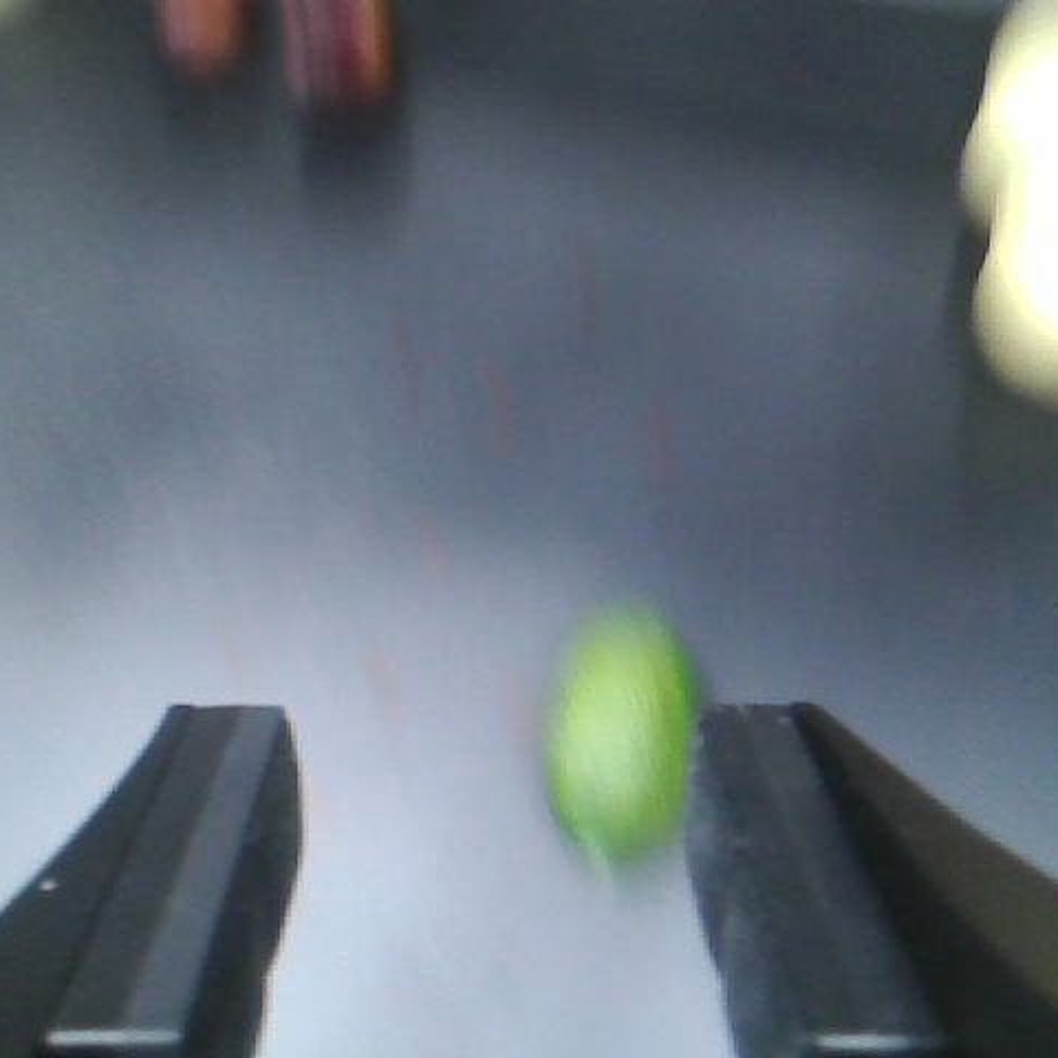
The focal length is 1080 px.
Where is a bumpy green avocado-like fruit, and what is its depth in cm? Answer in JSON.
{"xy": [624, 710], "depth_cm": 34.0}
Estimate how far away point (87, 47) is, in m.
0.570
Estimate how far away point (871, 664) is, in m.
0.382
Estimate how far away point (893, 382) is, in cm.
43.2
